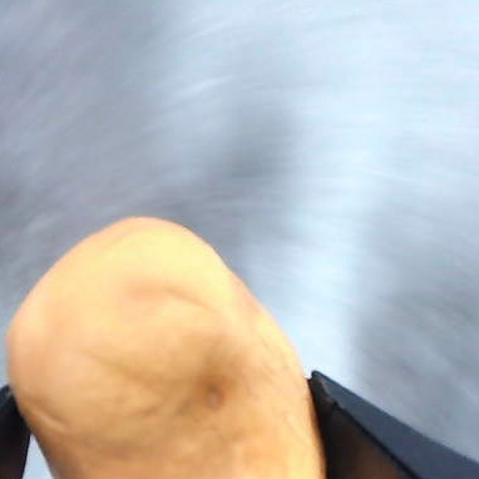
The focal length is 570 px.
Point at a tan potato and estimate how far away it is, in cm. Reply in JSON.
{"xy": [159, 385], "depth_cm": 9.7}
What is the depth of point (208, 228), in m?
0.203
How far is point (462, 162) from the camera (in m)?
0.239
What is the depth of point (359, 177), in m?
0.223
